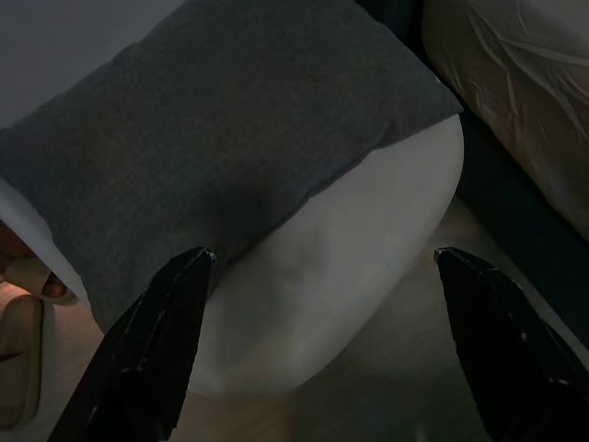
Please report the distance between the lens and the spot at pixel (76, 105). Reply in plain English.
It's roughly 319 mm from the lens.
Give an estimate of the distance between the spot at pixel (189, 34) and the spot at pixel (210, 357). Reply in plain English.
Just about 305 mm.
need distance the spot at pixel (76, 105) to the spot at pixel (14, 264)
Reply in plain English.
Somewhere around 726 mm.
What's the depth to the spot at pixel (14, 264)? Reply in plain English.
That's 843 mm.
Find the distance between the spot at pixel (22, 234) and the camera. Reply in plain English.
358 mm.
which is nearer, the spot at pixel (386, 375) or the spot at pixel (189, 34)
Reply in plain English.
The spot at pixel (189, 34) is closer to the camera.
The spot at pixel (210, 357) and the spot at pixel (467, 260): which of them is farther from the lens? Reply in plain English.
The spot at pixel (210, 357) is further away.
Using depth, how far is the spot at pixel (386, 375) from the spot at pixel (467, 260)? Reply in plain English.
Around 760 mm, point to point.
